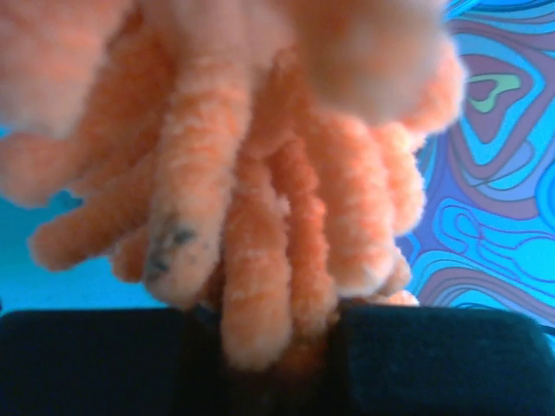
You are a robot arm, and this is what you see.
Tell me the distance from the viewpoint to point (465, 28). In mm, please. About 764mm from the camera.
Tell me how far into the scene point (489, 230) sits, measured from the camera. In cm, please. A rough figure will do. It's roughly 68cm from the lens.
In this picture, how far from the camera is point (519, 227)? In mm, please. Close to 653mm.
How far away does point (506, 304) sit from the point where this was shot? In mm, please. It's about 648mm away.
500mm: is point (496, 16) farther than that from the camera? Yes.
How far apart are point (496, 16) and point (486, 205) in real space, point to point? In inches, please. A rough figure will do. I get 16in.
